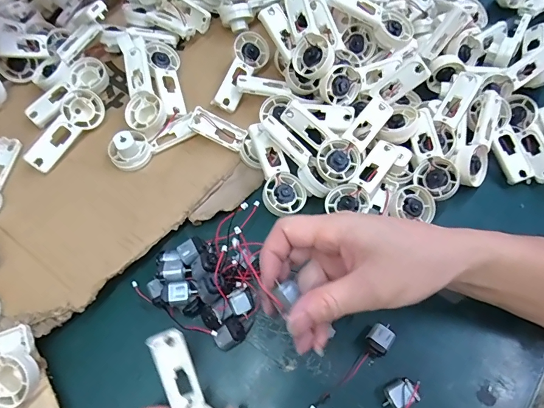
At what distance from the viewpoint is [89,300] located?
0.327 meters

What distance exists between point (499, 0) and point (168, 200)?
1.504 feet

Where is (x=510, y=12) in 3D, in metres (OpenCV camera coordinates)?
(0.297, -0.238, 0.488)

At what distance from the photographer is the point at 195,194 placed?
14.89 inches

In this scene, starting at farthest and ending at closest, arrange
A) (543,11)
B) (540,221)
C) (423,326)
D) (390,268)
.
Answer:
(543,11) > (540,221) > (423,326) > (390,268)

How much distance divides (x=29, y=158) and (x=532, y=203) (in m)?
0.490

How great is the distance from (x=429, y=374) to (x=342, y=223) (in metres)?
0.169

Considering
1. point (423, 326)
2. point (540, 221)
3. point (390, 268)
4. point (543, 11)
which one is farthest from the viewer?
point (543, 11)

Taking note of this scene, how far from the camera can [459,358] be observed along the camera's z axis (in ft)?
1.086

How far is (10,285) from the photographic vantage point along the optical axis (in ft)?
1.086

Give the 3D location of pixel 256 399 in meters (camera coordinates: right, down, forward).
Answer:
(-0.013, 0.158, 0.318)

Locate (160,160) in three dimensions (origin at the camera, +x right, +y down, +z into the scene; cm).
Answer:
(-11.3, -4.4, 39.5)

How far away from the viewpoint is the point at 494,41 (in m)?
0.444

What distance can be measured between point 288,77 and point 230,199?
13.7cm

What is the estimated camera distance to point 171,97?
0.410 metres

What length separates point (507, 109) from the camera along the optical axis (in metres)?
0.398

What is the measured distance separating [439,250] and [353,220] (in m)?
0.060

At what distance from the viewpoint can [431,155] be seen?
0.377m

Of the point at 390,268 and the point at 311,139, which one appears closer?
the point at 390,268

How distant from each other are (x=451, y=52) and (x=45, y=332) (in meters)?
0.484

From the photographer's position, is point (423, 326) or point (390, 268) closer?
point (390, 268)

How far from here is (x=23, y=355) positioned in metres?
0.297

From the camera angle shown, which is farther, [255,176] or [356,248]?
[255,176]
